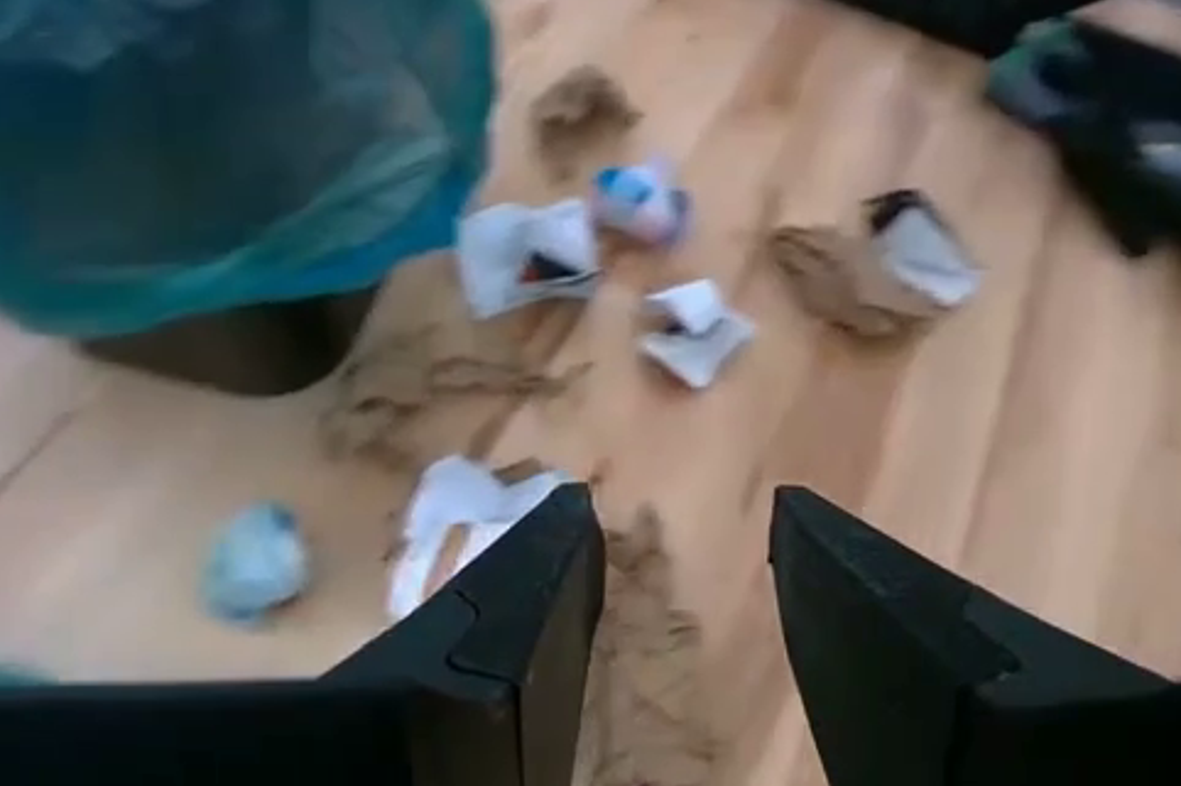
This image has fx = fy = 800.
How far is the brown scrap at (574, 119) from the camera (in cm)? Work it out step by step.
Real size: about 6.3 cm
Edge pixels: (538, 149), (618, 84)
Size in the image = sqrt((618 - 538)^2 + (149 - 84)^2) = 103 px
Distance = focal length * real size / size in the image = 800 * 6.3 / 103 = 48.9 cm
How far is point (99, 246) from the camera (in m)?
0.222
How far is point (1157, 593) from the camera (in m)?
0.382
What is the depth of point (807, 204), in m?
0.498
